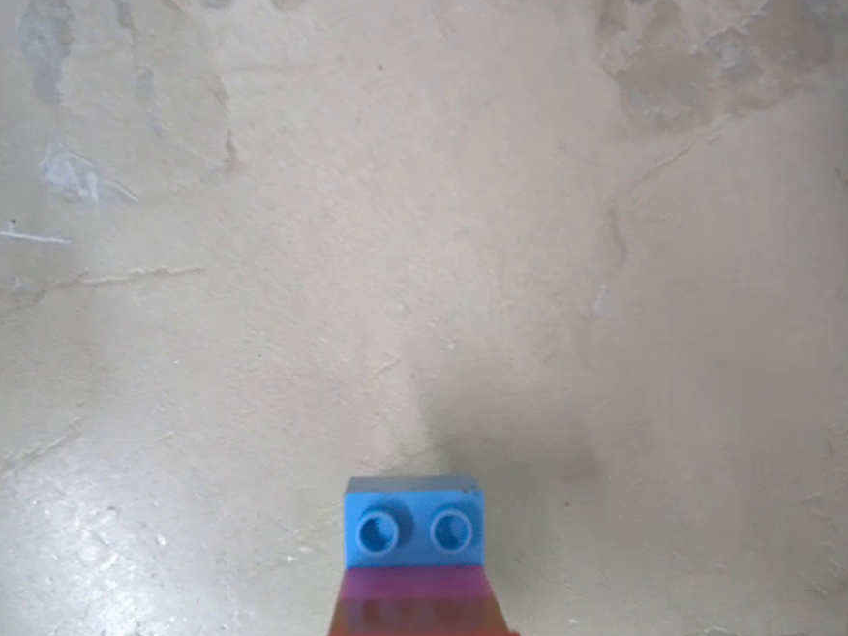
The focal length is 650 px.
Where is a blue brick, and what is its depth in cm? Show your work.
Position in the image: (411, 521)
Opposite edges: (345, 522), (483, 519)
Size in pixels = sqrt((483 - 345)^2 + (522 - 519)^2) = 138 px
True size: about 3.0 cm
Depth = focal length * true size / size in pixels = 650 * 3.0 / 138 = 14.1 cm
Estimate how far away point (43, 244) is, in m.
0.195
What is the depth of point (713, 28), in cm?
20.3
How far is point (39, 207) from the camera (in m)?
0.194
